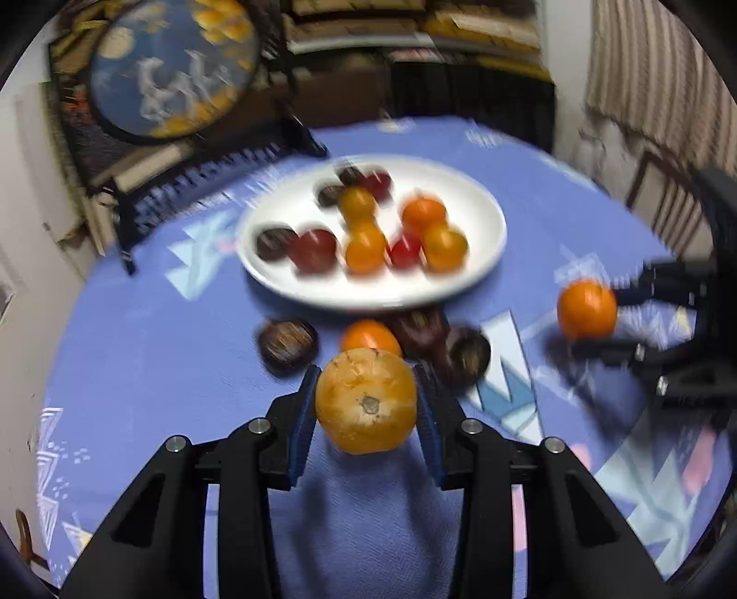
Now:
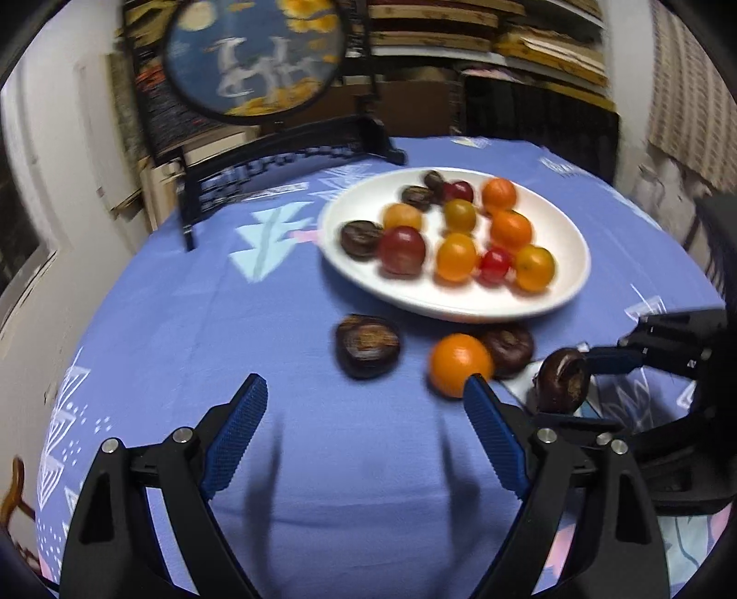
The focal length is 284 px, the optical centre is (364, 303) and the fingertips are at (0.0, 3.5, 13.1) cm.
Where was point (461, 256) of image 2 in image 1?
[367, 248]
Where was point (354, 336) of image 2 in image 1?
[273, 339]
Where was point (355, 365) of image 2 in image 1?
[275, 365]
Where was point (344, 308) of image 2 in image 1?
[266, 312]
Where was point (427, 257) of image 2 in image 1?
[337, 253]
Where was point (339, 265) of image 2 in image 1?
[255, 273]
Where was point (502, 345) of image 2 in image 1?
[412, 330]
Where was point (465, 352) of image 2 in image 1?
[369, 342]
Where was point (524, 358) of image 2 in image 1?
[436, 339]
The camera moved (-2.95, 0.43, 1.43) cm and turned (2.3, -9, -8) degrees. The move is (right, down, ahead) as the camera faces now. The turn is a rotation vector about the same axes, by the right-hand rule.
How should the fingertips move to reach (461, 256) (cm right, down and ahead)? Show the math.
Match in image 1: (367, 248)
Lens distortion: too large to triangulate
Estimated depth ~ 19.5 cm
Right of the camera ~ 7.0 cm
Down from the camera ~ -3.4 cm
From the fingertips = (right, down, depth) - fingertips = (7.0, -3.4, 19.5) - (0.0, 3.5, 13.1) = (7.0, -6.9, 6.4) cm
If I closed now, would that point be between the fingertips? no
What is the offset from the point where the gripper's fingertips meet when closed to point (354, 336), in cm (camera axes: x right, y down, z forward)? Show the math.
Match in image 1: (273, 339)
Lens distortion: too large to triangulate
Estimated depth ~ 16.9 cm
Right of the camera = (x - centre x) * depth / focal length = (354 - 364) * 16.9 / 284 = -0.6 cm
Down from the camera = (y - centre y) * depth / focal length = (336 - 303) * 16.9 / 284 = 2.0 cm
From the fingertips = (right, down, depth) - fingertips = (-0.6, 2.0, 16.9) - (0.0, 3.5, 13.1) = (-0.6, -1.5, 3.8) cm
If I closed now, would that point be between the fingertips? no
